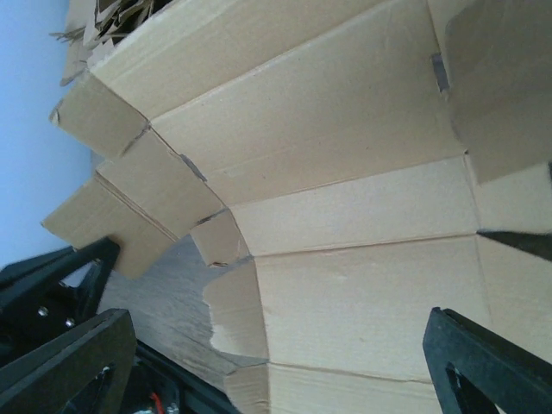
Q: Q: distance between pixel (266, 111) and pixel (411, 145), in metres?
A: 0.093
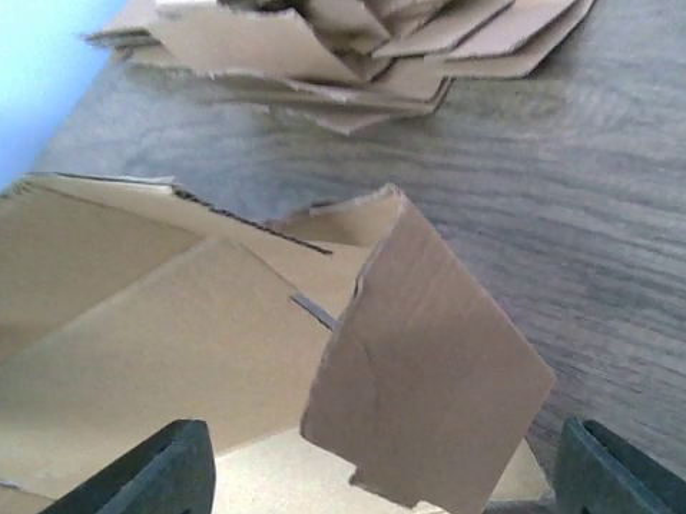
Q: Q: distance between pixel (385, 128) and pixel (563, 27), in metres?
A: 0.106
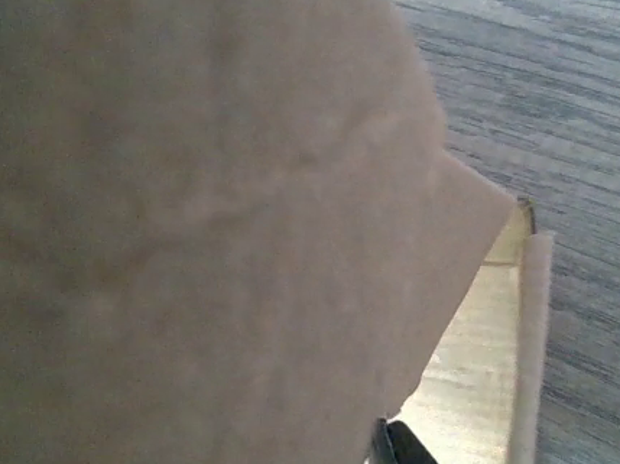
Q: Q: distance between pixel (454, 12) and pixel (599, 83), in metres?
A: 0.055
